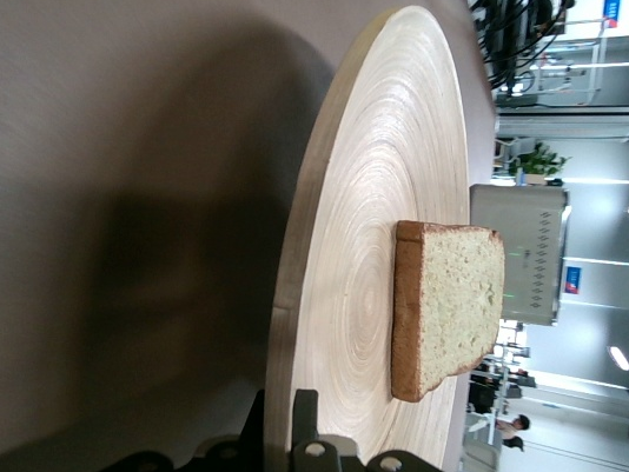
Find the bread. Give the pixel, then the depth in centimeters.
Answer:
[452,308], 31.2 centimeters

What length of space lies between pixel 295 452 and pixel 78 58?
0.122 metres

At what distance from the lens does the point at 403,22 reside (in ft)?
0.674

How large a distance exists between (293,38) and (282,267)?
0.506ft

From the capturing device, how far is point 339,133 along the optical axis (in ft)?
0.470

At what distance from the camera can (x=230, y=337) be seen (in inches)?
8.10

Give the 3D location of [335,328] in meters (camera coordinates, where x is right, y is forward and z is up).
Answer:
(0.010, 0.225, -0.046)

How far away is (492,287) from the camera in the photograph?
350 millimetres

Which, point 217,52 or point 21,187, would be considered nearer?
point 21,187

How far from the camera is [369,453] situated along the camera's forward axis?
266mm

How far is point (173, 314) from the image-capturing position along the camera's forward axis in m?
0.170

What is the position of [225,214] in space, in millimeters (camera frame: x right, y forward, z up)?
(-38, 194, 9)

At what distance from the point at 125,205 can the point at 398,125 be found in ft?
0.519

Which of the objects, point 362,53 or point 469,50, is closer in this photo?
point 362,53

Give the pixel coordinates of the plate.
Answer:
(348,264)

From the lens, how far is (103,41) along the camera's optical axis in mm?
134

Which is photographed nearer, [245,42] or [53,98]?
[53,98]

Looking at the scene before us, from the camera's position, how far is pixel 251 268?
0.217 m

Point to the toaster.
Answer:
[523,252]

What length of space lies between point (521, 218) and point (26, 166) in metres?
0.790
